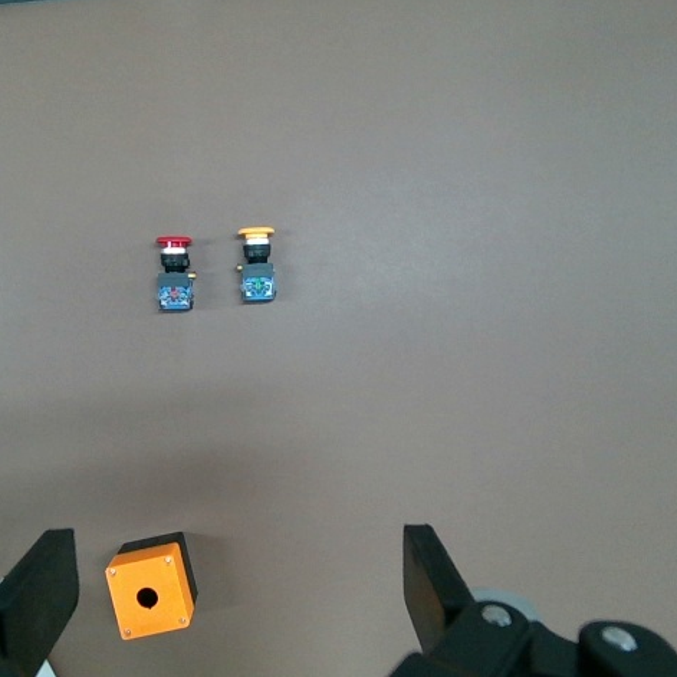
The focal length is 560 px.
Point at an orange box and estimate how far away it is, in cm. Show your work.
Pixel: (150, 575)
Endpoints: (141, 541), (162, 631)
Span in the image = √((162 - 141)² + (631 - 541)²) = 92 px
Actual span ≈ 9.2 cm
Distance = focal length × actual span / span in the image = 560 × 9.2 / 92 = 56.0 cm
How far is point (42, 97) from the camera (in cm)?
60.3
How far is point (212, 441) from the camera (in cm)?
61.5
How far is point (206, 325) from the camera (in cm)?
61.1
